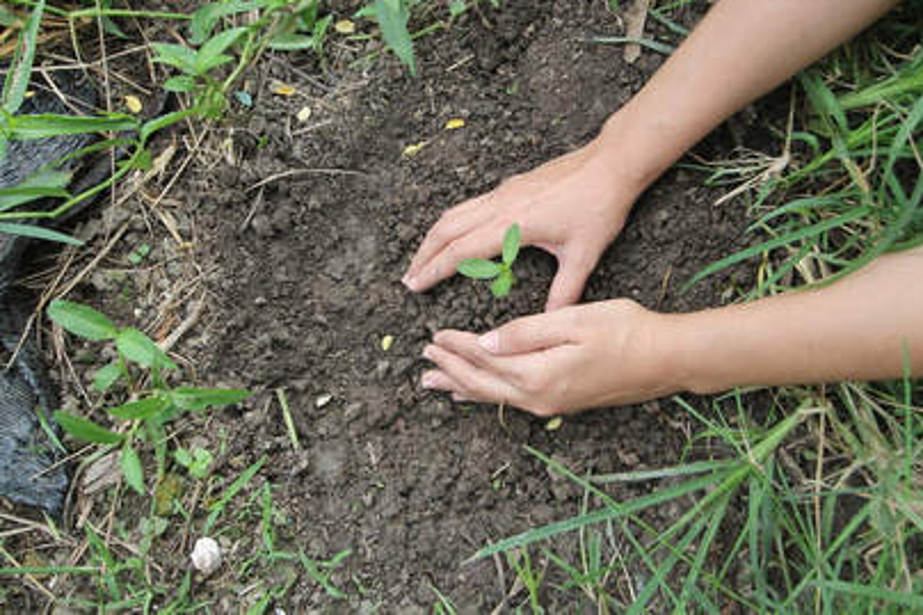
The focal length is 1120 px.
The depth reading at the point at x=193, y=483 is 797 millimetres.
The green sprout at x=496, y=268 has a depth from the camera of 749 millimetres.
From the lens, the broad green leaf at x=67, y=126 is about 764 millimetres away.
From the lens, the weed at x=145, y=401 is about 742 millimetres away.
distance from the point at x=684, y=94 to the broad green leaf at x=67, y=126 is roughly 424 millimetres
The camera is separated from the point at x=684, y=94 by 771 millimetres.
